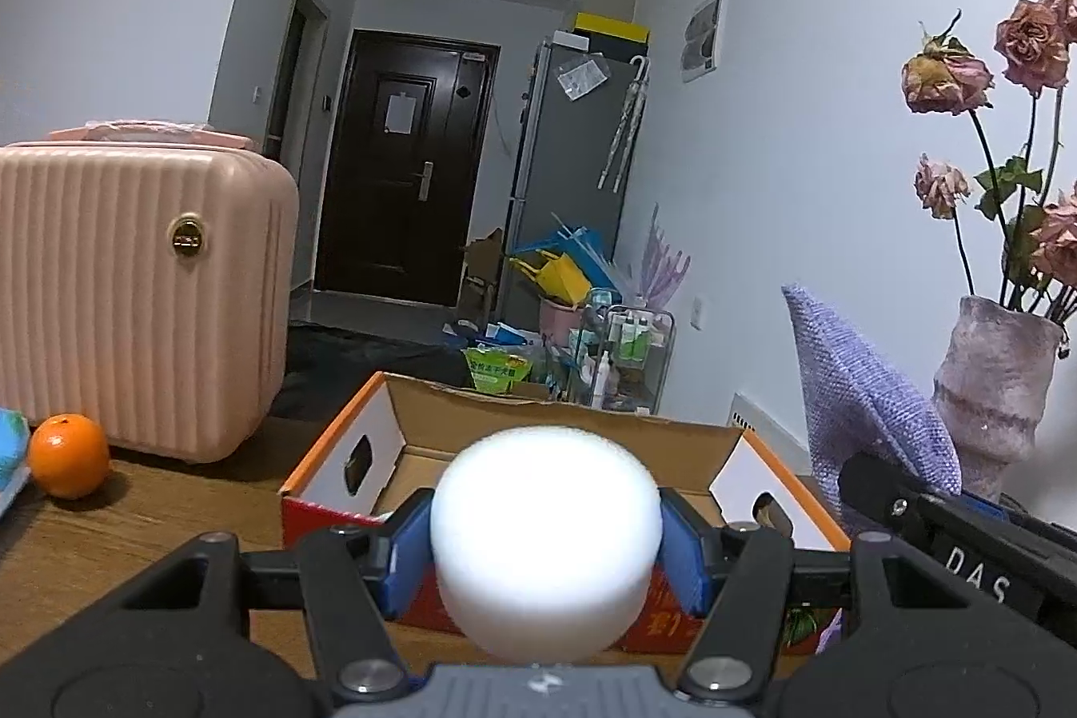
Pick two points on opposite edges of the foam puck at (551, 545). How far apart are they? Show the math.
Actual size ≈ 5.0 cm
Opposite edges: (430, 545), (662, 545)
Size in pixels = 662 - 430 = 232 px
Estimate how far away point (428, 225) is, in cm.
457.9
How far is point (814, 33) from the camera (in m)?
1.266
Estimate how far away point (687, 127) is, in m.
2.178
